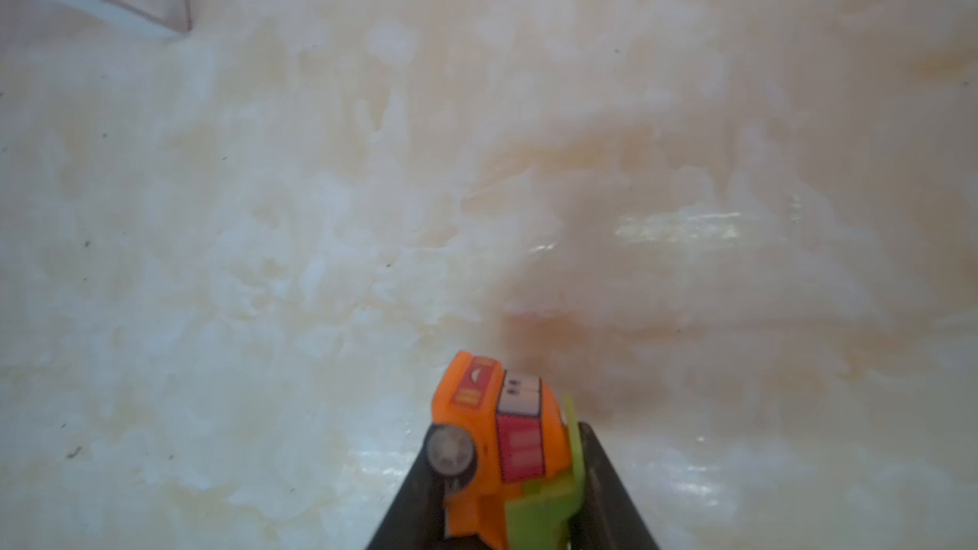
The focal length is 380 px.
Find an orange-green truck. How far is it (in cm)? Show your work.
Pixel: (501, 452)
Endpoints: (432, 468), (583, 468)
Span in the image = 583 - 432 = 151 px
Actual span ≈ 2.9 cm
Depth = focal length · actual span / span in the image = 380 · 2.9 / 151 = 7.3 cm
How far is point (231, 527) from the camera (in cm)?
15.0
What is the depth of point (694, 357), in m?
0.11
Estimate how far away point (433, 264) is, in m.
0.13
